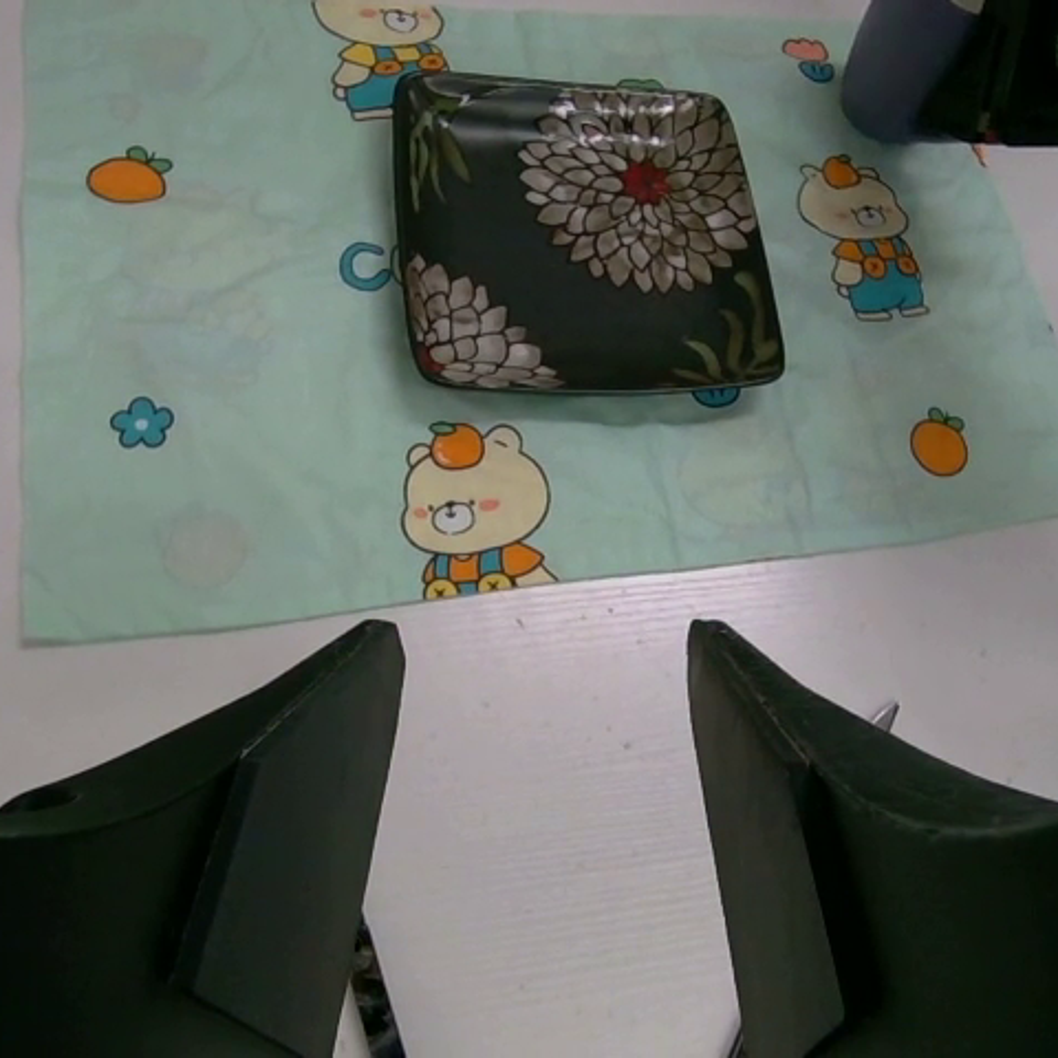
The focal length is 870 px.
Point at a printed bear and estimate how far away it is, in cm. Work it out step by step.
Location: (474, 490)
Edge pixels: (470, 426), (483, 590)
Apparent size = sqrt((483 - 470)^2 + (590 - 426)^2) = 165 px
Actual size ≈ 8.2 cm
Depth = focal length * actual size / apparent size = 870 * 8.2 / 165 = 43.2 cm
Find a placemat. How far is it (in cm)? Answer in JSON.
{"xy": [245, 457], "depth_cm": 39.5}
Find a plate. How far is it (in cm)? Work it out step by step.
Location: (583, 254)
Edge pixels: (397, 232), (759, 232)
Apparent size = 759 - 397 = 362 px
Actual size ≈ 19.5 cm
Depth = focal length * actual size / apparent size = 870 * 19.5 / 362 = 46.9 cm
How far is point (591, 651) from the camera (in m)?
0.399
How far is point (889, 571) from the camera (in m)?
0.444
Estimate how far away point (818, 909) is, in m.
0.072
